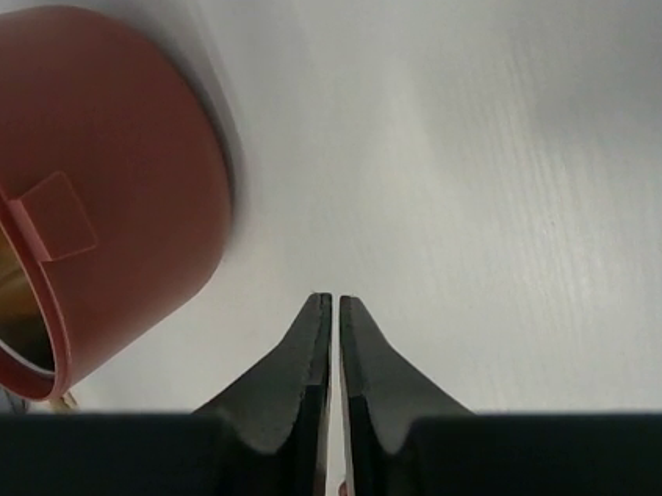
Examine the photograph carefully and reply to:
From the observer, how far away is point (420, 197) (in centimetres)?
20.5

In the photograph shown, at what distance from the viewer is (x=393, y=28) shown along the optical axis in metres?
0.181

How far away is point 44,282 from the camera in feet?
0.617

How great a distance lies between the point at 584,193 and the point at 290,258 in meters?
0.130

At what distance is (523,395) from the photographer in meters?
0.220

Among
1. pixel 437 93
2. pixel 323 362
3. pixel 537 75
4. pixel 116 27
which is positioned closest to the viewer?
pixel 323 362

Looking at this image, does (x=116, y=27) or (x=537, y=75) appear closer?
(x=537, y=75)

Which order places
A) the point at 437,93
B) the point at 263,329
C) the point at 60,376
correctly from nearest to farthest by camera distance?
the point at 437,93
the point at 60,376
the point at 263,329

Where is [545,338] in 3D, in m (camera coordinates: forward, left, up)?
(0.203, -0.071, -0.030)

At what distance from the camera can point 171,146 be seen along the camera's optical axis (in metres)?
0.224

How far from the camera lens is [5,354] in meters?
0.272

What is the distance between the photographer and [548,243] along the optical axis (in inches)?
7.26

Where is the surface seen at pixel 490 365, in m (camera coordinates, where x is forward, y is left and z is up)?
(0.223, -0.058, -0.043)

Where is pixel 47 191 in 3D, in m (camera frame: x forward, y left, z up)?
(0.181, 0.083, 0.017)

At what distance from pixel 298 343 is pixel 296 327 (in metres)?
0.011

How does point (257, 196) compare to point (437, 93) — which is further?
point (257, 196)

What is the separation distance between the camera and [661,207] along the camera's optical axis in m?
0.159

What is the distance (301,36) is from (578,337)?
0.133 meters

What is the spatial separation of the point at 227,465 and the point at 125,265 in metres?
0.187

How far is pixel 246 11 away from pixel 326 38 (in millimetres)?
35

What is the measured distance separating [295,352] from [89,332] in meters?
0.130

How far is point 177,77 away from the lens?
23.7 cm

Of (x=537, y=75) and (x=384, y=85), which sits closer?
(x=537, y=75)
